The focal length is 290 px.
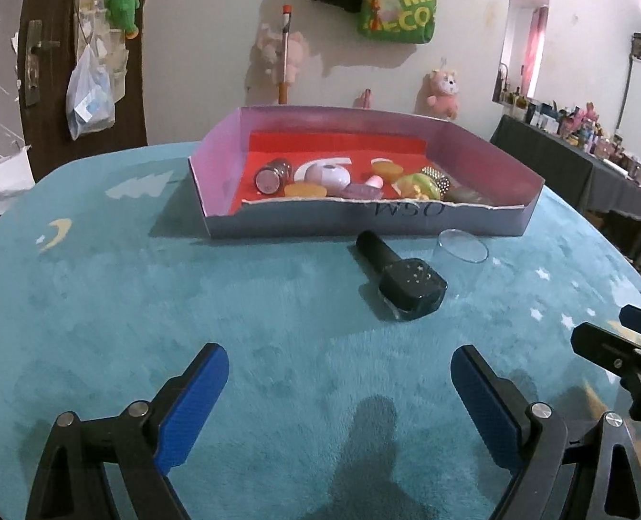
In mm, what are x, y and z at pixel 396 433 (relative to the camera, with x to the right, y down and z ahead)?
(34, 79, 114)

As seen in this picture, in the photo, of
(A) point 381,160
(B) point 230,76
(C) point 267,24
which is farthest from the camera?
(B) point 230,76

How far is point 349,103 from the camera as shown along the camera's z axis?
1203 mm

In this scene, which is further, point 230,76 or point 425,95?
point 425,95

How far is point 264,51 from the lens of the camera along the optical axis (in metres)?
0.970

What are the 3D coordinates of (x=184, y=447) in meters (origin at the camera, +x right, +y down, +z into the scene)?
(-0.042, 0.056, 0.068)

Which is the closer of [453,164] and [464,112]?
[453,164]

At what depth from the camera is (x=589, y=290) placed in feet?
0.642

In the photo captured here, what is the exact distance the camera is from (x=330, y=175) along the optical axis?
10.69 inches

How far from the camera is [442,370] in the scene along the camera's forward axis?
14.1cm

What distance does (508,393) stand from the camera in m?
0.069

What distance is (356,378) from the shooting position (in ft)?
0.451

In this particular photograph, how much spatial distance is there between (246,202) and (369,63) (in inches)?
49.34

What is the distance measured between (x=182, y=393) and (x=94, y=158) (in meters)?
0.551

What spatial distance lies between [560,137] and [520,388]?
1688mm

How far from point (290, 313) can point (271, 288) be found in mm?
25

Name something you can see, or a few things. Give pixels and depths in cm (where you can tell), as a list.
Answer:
- clear plastic cup (461,245)
- black bottle (399,282): 16.6 cm
- metal tin (273,175): 26.8 cm
- green-yellow toy (419,187): 24.8 cm
- teal rug (149,305): 16.4 cm
- white round gadget (326,174): 27.1 cm

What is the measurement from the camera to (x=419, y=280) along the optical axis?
168 mm
